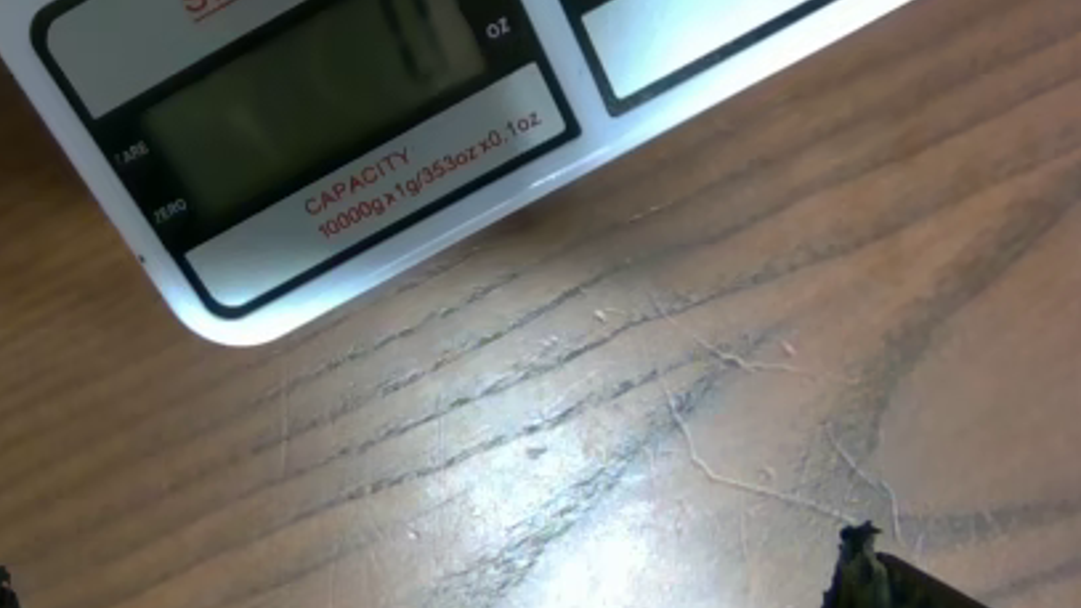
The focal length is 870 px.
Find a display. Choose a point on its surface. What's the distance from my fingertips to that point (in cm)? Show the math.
Where the fingertips would meet: pixel (414, 603), depth ≈ 9.5 cm
Display: pixel (349, 70), depth ≈ 13.4 cm
Ahead = object depth - fingertip depth = 13.4 - 9.5 = 3.9 cm
Right of the fingertips ≈ -1.0 cm
Down from the fingertips ≈ -6.9 cm
Straight-line distance = sqrt(ahead^2 + right^2 + down^2) = sqrt(3.9^2 + (-1.0)^2 + (-6.9)^2) = 8.0 cm
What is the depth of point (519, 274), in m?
0.16
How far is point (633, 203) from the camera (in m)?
0.16
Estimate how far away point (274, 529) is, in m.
0.17
